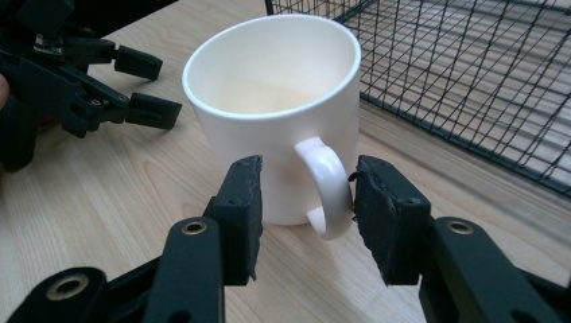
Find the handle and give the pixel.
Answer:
[327, 189]

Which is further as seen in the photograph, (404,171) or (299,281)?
(404,171)

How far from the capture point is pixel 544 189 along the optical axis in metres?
0.17

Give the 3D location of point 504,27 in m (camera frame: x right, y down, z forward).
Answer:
(0.204, -0.124, 0.270)

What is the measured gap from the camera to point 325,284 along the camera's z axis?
0.15 meters

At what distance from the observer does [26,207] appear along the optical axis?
0.22m

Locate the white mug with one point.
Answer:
(276,115)

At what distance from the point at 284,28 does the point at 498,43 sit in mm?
215

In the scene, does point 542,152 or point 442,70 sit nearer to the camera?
point 542,152

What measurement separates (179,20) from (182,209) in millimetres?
301

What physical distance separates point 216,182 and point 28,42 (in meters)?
0.15

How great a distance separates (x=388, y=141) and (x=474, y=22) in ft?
0.59

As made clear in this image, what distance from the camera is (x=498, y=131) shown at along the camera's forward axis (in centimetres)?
19.6

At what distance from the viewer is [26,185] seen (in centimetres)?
23.6

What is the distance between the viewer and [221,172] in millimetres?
212

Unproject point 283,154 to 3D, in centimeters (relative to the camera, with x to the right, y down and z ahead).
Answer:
(-0.1, -0.2, 10.3)

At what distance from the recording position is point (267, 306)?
0.15 meters

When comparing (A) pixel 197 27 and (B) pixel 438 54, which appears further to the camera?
(A) pixel 197 27

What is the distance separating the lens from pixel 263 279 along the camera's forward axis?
160 millimetres
